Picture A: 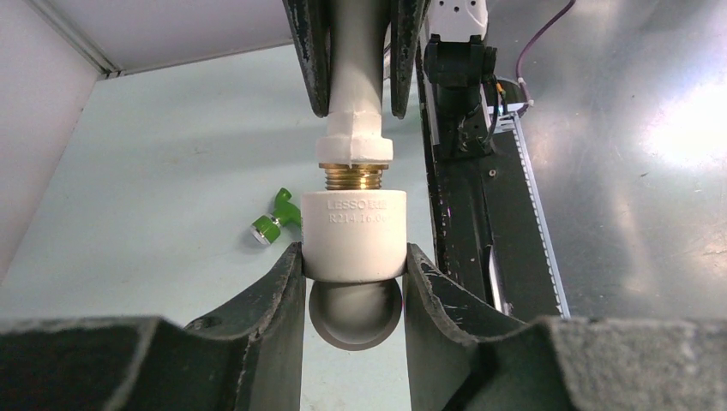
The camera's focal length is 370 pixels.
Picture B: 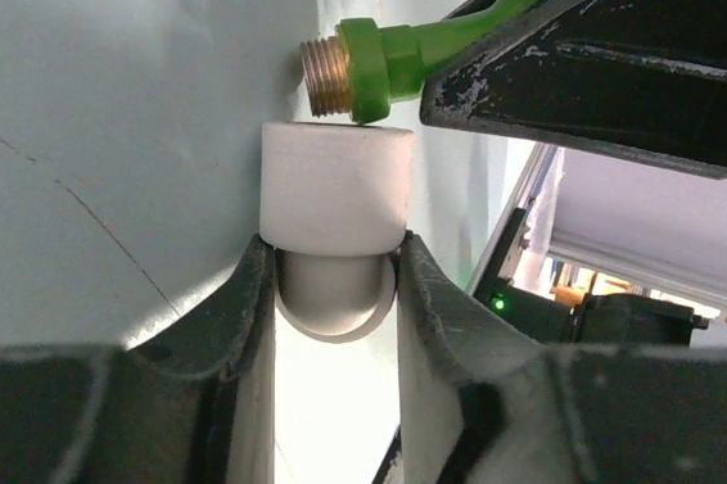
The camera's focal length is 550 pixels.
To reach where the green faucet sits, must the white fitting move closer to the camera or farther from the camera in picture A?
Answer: Farther
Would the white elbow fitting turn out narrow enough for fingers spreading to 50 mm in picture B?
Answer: Yes
